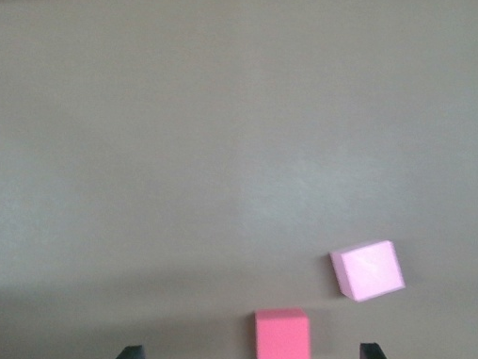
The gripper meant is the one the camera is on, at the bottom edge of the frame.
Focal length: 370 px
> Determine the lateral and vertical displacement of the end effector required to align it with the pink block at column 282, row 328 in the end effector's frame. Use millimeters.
19 millimeters to the right, 100 millimeters down.
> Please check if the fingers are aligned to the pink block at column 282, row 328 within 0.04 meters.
No
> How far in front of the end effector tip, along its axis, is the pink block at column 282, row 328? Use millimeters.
249 millimeters.
